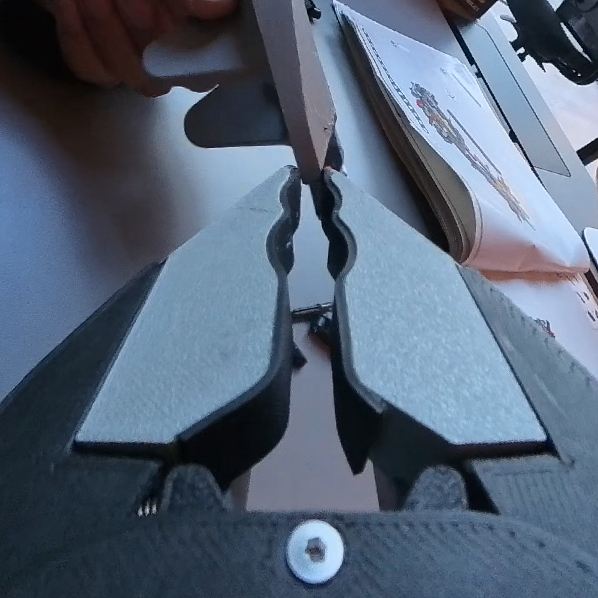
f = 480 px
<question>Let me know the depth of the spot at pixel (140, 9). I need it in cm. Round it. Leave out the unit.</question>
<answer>17</answer>
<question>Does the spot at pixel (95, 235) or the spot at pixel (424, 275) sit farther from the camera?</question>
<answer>spot at pixel (95, 235)</answer>
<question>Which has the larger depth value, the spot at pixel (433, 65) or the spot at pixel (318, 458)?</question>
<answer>spot at pixel (433, 65)</answer>
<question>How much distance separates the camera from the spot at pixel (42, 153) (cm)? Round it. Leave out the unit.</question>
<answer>19</answer>
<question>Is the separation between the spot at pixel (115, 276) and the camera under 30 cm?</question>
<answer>yep</answer>
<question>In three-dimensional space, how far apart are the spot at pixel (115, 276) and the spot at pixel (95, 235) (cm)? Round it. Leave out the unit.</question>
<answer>2</answer>
